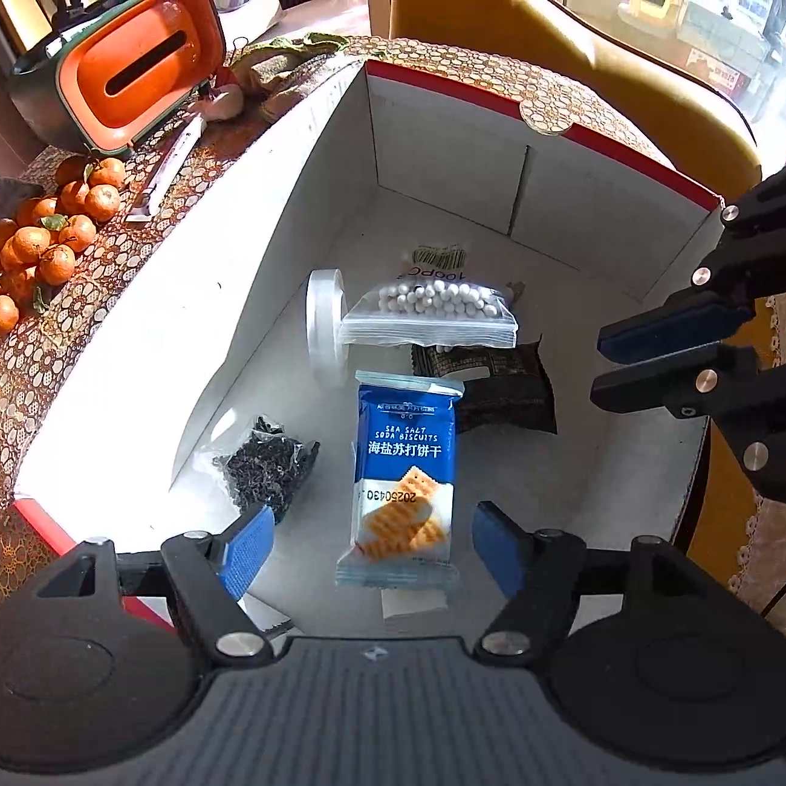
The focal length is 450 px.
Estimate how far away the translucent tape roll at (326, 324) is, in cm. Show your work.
Actual span ~ 5.8 cm
Edge pixels: (324, 269), (328, 385)
Span in the image = sqrt((328 - 324)**2 + (385 - 269)**2) = 116 px
Distance = focal length * actual span / span in the image = 450 * 5.8 / 116 = 22.5 cm
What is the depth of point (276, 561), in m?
0.22
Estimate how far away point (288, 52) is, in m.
0.32
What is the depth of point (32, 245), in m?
0.27
